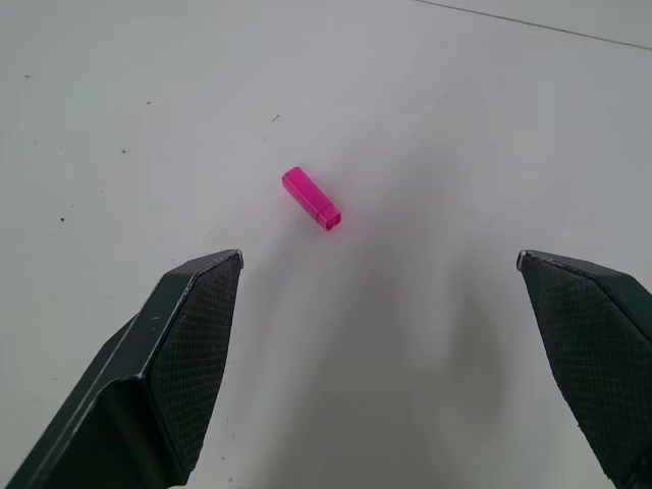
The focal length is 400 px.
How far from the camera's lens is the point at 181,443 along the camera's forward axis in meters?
0.065

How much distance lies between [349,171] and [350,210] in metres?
0.019

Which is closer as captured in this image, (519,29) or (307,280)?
(307,280)

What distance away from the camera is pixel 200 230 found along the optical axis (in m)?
0.155

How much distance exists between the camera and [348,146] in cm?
17.5

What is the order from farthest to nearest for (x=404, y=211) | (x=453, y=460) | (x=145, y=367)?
(x=404, y=211) > (x=453, y=460) > (x=145, y=367)

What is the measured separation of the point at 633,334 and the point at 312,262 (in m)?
0.100

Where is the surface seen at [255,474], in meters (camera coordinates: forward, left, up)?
(0.111, 0.018, -0.064)

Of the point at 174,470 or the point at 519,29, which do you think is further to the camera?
the point at 519,29

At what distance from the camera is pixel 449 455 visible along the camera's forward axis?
0.115 meters

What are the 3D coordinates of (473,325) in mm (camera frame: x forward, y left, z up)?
(134, -51, -27)

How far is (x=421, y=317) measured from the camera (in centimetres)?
13.7

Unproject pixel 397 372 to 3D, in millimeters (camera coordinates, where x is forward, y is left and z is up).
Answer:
(128, -25, -41)

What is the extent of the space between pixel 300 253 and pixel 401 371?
0.181 ft

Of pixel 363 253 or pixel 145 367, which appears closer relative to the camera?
pixel 145 367

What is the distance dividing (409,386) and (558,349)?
52mm

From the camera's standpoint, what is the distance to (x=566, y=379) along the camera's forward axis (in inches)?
3.22

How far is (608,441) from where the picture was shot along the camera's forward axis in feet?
0.227

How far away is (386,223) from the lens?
0.157 meters

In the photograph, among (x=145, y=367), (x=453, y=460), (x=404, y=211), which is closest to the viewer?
(x=145, y=367)

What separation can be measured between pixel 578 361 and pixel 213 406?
0.073m

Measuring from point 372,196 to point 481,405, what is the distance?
85mm

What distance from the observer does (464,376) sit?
0.126 metres
